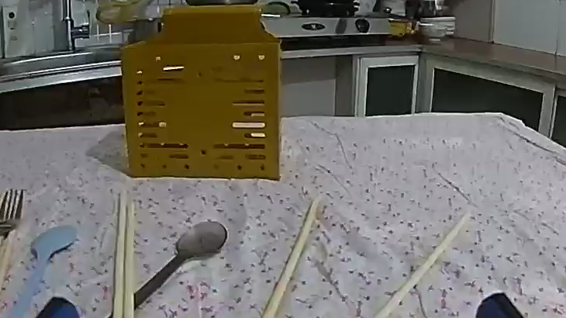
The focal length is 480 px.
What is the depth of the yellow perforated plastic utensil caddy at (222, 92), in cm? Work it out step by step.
Physical size ~ 14.9 cm
Endpoints: (123, 92), (279, 92)
Apparent size = 279 - 123 = 156 px
Distance from the camera = focal length * physical size / apparent size = 480 * 14.9 / 156 = 45.8 cm
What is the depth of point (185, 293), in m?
0.282
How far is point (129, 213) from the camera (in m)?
0.381
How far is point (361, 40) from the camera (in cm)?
157.1
